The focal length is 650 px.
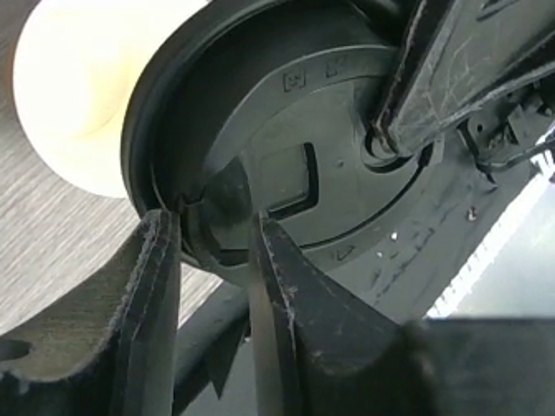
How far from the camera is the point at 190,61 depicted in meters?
0.133

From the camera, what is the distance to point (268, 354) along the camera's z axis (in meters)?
0.094

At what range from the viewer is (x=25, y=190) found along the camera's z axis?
0.312m

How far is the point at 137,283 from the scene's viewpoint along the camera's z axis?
9.9 cm

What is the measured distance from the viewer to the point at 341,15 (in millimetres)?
139

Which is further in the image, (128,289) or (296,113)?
(296,113)

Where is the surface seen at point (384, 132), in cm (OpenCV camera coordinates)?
(2.5, -1.8, 15.5)

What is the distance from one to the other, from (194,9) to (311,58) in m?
0.133

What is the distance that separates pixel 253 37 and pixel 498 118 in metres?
0.398

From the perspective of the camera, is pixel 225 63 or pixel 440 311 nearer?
pixel 225 63

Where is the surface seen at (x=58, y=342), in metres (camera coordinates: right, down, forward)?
(-0.025, 0.015, 0.075)

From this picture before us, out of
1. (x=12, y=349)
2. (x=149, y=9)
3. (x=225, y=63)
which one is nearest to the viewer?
(x=12, y=349)

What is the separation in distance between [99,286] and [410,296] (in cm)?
40.6

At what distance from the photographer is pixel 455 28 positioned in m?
0.143

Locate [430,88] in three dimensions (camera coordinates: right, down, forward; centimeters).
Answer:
(3.5, -2.8, 15.1)

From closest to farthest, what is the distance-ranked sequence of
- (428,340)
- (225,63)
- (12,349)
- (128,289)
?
(428,340), (12,349), (128,289), (225,63)

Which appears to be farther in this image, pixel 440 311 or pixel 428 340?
pixel 440 311

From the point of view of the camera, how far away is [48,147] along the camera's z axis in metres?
0.225

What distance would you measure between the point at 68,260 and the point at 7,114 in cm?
8.1

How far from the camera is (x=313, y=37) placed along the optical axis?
13.3 centimetres

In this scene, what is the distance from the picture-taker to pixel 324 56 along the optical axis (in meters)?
0.133

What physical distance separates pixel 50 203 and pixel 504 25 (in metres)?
0.241

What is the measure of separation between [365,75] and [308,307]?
7.0 cm
